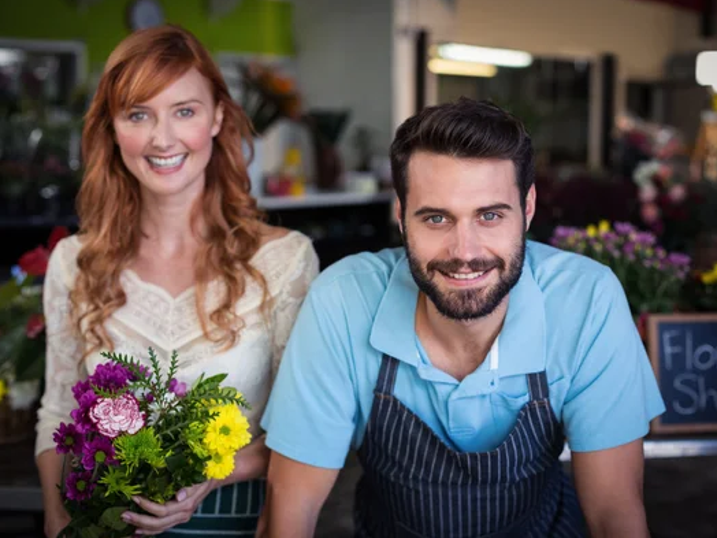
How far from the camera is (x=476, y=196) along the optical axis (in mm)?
1550

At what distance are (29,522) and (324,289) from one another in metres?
2.08

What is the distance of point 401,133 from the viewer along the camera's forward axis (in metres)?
1.64

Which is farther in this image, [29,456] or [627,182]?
[627,182]

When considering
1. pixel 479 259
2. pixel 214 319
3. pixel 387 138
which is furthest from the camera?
pixel 387 138

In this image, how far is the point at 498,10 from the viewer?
31.7 ft

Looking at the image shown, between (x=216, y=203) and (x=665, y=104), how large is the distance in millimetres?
11964

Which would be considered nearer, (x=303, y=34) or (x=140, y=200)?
(x=140, y=200)

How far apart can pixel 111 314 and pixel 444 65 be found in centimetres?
770

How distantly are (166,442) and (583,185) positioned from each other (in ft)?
8.52

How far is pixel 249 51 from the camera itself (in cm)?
986

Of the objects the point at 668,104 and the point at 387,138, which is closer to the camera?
the point at 387,138

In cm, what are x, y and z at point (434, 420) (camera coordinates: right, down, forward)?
(14, 28, 173)

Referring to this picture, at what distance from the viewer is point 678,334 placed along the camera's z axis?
7.22ft

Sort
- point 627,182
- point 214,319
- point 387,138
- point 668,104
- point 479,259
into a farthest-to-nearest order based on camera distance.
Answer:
1. point 668,104
2. point 387,138
3. point 627,182
4. point 214,319
5. point 479,259

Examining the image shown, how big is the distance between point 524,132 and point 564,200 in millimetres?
2069

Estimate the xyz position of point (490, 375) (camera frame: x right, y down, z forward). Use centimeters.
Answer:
(23, 19, 169)

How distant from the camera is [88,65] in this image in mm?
8699

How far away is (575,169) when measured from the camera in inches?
393

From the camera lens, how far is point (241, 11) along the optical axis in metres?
9.78

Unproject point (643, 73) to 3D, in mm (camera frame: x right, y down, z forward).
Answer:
(3609, -2476, 12034)

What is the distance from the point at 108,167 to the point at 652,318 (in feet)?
4.17

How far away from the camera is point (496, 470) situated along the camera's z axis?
1.70m
